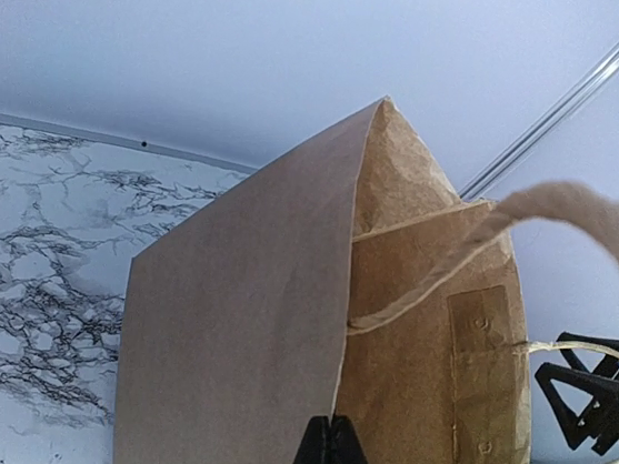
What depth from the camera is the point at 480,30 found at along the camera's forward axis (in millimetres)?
545

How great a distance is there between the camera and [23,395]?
0.296 m

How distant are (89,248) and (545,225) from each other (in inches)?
34.57

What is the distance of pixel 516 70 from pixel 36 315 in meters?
0.884

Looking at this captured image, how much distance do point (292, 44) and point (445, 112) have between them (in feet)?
1.135

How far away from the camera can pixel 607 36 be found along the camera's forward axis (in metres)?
0.554

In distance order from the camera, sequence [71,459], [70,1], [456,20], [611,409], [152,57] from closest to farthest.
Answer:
[611,409], [71,459], [70,1], [152,57], [456,20]

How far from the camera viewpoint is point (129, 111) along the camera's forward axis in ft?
1.829

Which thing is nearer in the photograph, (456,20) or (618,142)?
(456,20)

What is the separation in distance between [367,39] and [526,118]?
45.5 cm

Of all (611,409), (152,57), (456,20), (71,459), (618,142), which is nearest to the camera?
(611,409)

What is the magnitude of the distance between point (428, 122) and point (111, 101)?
592mm

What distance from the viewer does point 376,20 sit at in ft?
1.686

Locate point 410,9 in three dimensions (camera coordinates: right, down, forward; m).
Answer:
(0.155, -0.350, 0.503)

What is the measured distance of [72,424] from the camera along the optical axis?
310 mm

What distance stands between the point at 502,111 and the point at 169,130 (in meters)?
0.676

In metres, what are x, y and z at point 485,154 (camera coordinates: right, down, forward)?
(0.421, -0.188, 0.824)

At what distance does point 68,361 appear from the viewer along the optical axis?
347mm

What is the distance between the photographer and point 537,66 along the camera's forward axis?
2.022 feet

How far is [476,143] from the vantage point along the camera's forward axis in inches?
30.89

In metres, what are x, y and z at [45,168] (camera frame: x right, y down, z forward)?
(-0.396, -0.095, 0.462)

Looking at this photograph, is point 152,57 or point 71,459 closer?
point 71,459

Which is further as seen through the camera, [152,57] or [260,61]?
[260,61]
